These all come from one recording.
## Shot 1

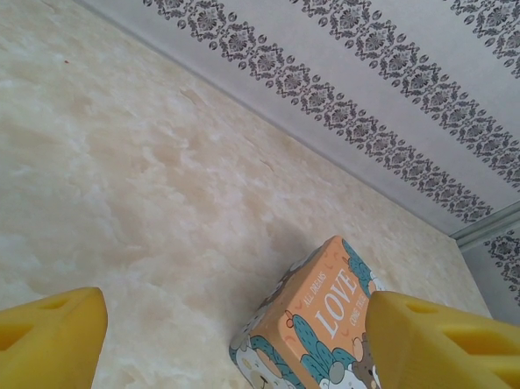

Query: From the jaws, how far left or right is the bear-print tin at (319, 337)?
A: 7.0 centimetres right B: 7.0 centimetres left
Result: A
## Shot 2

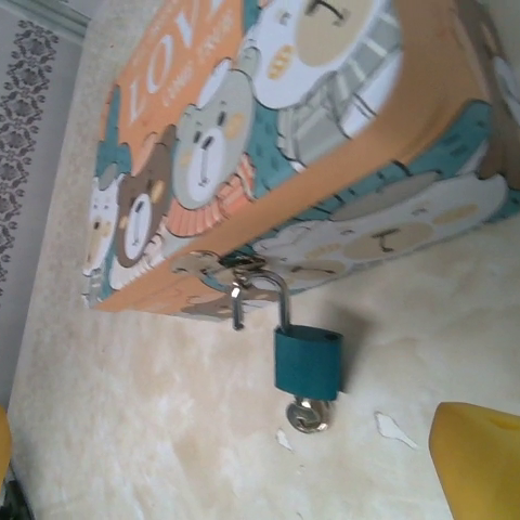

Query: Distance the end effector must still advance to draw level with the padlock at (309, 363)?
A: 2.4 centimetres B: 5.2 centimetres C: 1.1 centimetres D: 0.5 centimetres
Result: B
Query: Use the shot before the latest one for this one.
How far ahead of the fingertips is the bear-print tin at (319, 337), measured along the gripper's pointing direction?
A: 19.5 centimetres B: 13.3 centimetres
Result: B
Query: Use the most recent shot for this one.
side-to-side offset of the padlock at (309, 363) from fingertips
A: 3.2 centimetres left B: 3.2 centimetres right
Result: B
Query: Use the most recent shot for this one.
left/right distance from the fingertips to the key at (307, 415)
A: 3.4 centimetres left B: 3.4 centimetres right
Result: B
